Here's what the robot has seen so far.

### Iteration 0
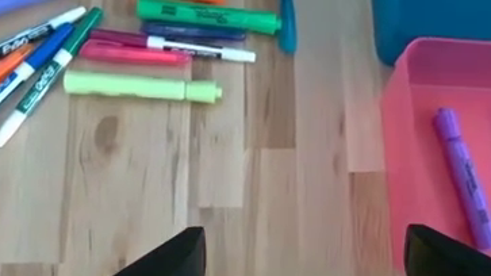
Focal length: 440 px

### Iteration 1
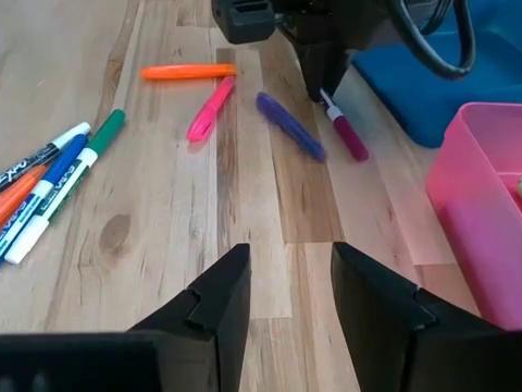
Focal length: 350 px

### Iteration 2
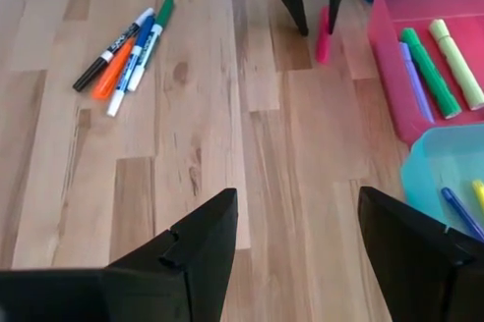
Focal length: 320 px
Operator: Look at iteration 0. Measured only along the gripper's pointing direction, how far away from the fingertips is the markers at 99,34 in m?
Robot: Counting only the direction the gripper points, the markers at 99,34 are ahead of the jaw tips by 0.277 meters.
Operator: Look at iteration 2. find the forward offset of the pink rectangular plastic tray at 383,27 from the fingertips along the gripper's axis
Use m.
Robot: The along-axis distance from the fingertips to the pink rectangular plastic tray at 383,27 works out to 0.266 meters.
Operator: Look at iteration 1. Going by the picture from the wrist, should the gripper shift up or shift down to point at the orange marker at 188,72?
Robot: In the wrist camera frame, the gripper points at the orange marker at 188,72 by going up.
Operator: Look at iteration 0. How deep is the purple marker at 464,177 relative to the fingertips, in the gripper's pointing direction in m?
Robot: The approach depth from the fingertips to the purple marker at 464,177 is about 0.243 meters.
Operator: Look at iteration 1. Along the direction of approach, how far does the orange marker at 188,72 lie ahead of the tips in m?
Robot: The gripper's remaining advance to be level with the orange marker at 188,72 is 0.247 meters.
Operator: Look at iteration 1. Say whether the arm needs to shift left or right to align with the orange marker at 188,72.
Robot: Relative to my fingers, the orange marker at 188,72 is on my left.
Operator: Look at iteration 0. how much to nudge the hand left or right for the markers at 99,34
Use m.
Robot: The sideways correction needed to align the end effector with the markers at 99,34 is 0.151 meters to the left.
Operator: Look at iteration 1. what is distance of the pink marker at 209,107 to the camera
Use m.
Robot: Along the camera's viewing axis, the pink marker at 209,107 is 0.298 meters out.
